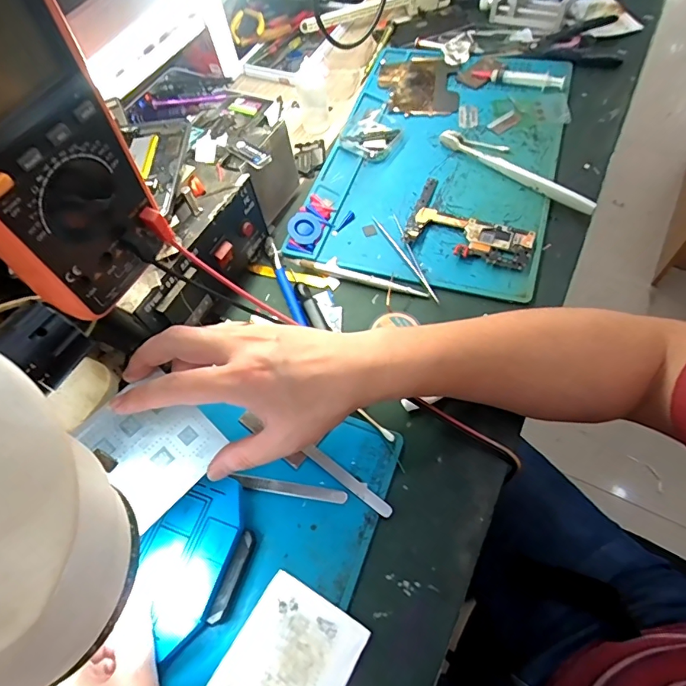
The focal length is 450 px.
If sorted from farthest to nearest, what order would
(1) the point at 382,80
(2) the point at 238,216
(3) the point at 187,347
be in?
(1) the point at 382,80 → (2) the point at 238,216 → (3) the point at 187,347

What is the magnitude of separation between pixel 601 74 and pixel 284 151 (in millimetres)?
398

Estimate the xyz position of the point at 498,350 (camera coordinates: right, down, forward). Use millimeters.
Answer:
(106, 5, 314)

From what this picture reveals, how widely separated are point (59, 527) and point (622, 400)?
34.4 cm

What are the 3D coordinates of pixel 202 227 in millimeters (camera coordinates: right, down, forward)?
(-119, -98, 382)

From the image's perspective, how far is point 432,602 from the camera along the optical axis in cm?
30.6

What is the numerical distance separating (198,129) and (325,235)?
0.264 m

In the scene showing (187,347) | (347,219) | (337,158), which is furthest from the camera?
(337,158)

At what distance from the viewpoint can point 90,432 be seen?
0.984 ft

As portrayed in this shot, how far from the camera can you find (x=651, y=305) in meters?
1.341

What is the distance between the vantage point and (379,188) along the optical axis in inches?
19.82

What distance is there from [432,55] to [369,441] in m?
0.538

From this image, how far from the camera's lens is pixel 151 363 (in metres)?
0.299

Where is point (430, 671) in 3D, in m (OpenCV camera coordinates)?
(0.054, 0.205, 0.288)

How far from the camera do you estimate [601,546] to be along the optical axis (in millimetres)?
510

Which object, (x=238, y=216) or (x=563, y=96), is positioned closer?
(x=238, y=216)

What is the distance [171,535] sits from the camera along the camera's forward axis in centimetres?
32.1

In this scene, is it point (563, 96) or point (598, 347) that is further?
point (563, 96)

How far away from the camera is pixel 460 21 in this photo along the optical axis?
0.664 metres

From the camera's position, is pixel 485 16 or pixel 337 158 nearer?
pixel 337 158

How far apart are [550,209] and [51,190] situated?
430 mm

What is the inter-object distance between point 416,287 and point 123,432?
0.274 m

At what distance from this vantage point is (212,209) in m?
0.390
